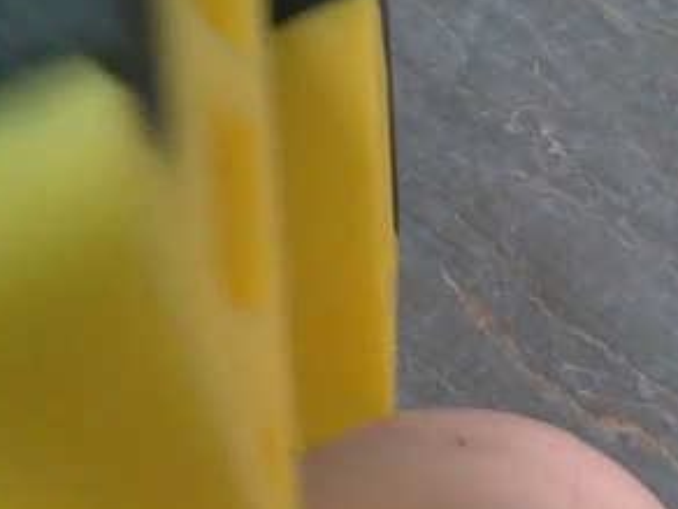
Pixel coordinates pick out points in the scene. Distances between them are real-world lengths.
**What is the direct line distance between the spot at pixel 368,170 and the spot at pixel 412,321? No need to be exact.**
253 millimetres

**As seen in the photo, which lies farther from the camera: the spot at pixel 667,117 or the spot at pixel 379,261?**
the spot at pixel 667,117

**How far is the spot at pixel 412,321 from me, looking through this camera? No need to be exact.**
379 millimetres

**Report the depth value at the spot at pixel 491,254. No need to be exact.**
413 millimetres

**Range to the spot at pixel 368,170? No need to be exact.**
130 millimetres

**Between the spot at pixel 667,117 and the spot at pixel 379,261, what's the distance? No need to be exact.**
421 millimetres

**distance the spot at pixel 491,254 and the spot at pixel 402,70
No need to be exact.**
123 millimetres

